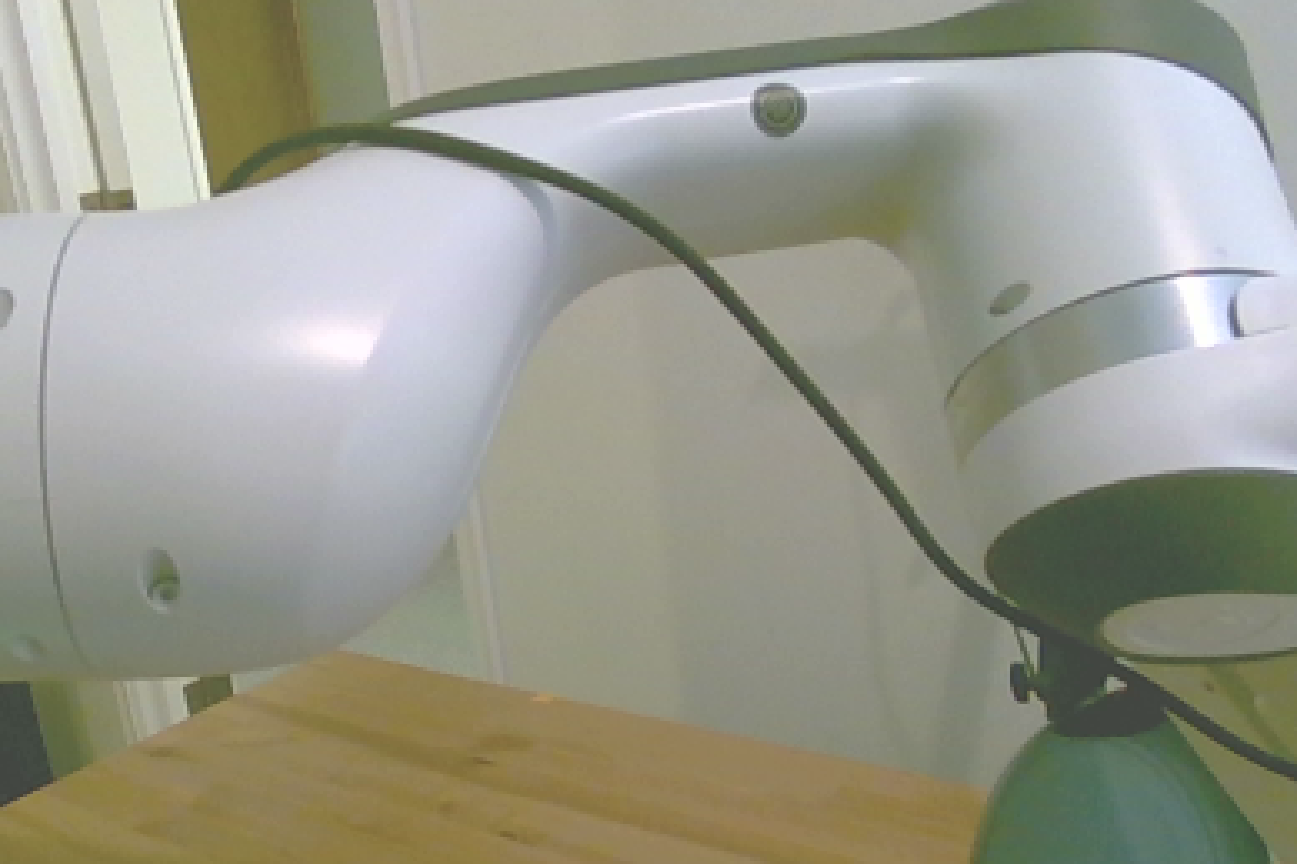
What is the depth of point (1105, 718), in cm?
54.2
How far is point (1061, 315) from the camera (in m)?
0.312
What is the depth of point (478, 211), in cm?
30.4
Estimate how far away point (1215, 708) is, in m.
0.463
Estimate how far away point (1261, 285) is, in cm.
29.7
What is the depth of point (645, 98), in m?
0.336
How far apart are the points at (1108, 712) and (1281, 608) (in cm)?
24.6
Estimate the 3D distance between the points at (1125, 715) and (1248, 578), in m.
0.259
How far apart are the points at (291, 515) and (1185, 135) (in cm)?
23.5
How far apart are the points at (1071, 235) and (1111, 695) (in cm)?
27.7
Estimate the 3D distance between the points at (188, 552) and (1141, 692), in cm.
39.8
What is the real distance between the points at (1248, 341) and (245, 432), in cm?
22.0
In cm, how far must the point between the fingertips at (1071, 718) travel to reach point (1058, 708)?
1.9
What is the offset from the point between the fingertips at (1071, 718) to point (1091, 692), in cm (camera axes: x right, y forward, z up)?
-1.0, -4.3, 1.8
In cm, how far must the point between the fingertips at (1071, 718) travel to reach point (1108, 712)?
4.9
